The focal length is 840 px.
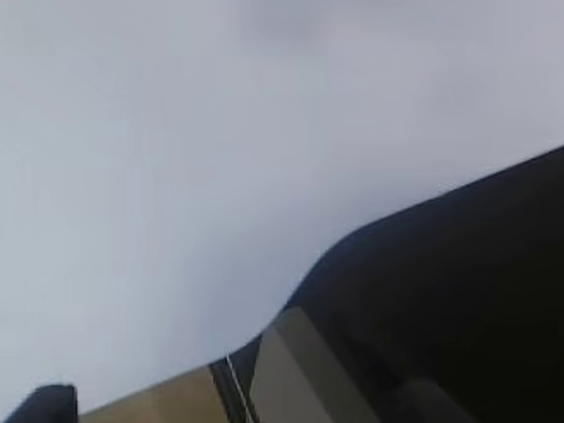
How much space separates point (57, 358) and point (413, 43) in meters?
0.159

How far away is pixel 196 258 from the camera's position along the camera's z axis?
0.930 feet

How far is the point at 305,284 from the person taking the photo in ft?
0.959

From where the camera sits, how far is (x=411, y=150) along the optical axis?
28.9 centimetres

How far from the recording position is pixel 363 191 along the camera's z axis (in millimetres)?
289

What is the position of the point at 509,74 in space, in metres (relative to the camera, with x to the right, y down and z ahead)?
(0.076, -0.046, 0.291)

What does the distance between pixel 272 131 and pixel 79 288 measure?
0.083 m

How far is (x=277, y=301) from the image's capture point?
29.0 cm

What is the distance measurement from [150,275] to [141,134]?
4.7cm

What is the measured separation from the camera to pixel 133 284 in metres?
0.282

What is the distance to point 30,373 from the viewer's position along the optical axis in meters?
0.280

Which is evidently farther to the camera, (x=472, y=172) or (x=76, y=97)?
(x=472, y=172)

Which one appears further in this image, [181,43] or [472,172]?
[472,172]

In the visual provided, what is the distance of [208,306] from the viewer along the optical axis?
28.6 centimetres

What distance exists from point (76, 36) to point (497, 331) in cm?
42.1

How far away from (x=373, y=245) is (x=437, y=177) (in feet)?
0.104

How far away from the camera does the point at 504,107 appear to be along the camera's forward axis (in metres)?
0.292

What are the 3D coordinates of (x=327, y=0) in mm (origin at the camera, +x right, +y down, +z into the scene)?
(15, -68, 278)

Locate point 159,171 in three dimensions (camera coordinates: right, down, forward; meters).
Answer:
(-0.041, -0.013, 0.278)

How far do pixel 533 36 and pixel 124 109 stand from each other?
13.8 cm
